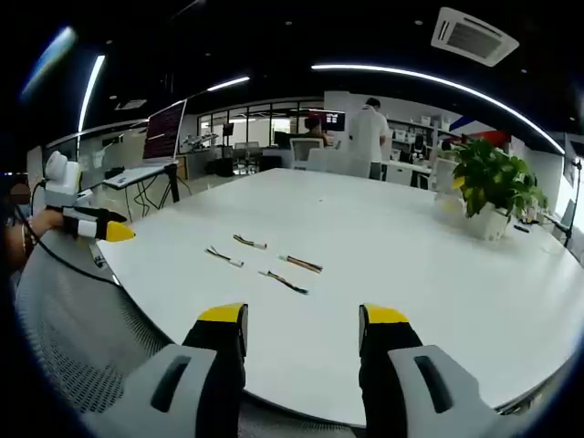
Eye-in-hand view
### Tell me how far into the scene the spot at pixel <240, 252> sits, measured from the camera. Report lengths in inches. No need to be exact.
14 in.

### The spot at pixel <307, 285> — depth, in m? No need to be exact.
0.29 m.

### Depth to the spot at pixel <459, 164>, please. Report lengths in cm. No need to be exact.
49 cm.

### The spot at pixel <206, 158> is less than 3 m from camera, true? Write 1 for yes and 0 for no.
0

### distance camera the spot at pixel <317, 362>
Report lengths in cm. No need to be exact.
17 cm.

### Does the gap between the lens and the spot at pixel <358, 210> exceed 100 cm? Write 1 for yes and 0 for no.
0

